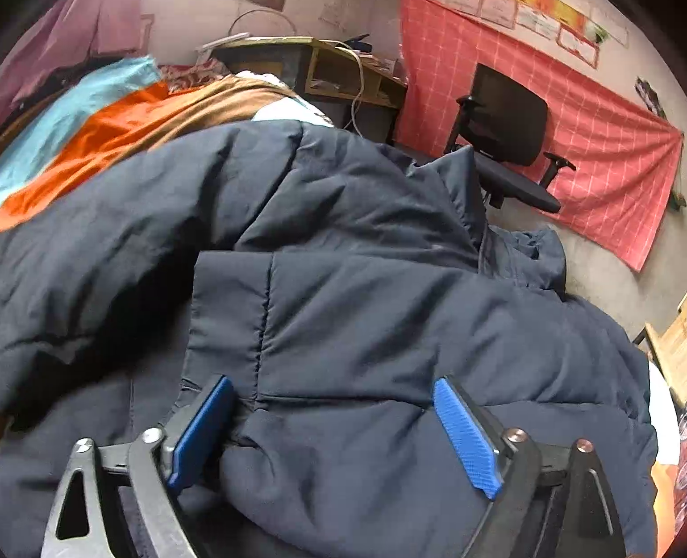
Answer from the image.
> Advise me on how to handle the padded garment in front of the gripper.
Pinch a fold of the fabric gently but firmly and lift it slowly so it doesn't slip or snag.
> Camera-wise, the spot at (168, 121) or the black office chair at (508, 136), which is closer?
The spot at (168, 121), by the look of it.
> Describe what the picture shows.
A gripper reaches towards a dark padded garment spread out over colourful fabric, with an office chair, a cluttered desk and a cloth hanging on the wall in the background.
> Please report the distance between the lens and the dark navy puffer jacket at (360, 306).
It's roughly 0.119 m from the lens.
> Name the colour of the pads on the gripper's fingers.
The pads on the gripper's fingers are blue.
